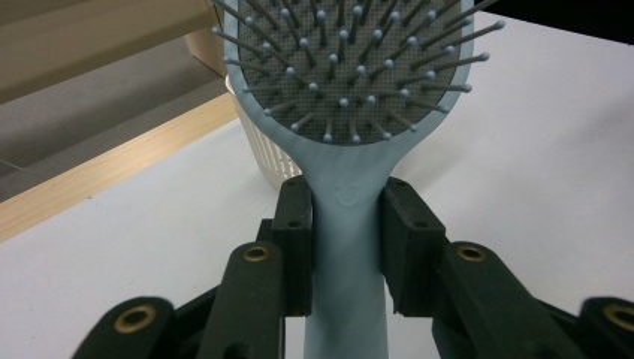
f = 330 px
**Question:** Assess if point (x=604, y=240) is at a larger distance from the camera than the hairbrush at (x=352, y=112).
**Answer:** yes

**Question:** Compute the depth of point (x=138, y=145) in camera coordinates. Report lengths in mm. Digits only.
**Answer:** 409

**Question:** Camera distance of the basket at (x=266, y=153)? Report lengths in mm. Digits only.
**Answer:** 263

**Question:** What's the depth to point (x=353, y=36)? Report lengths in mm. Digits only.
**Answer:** 80

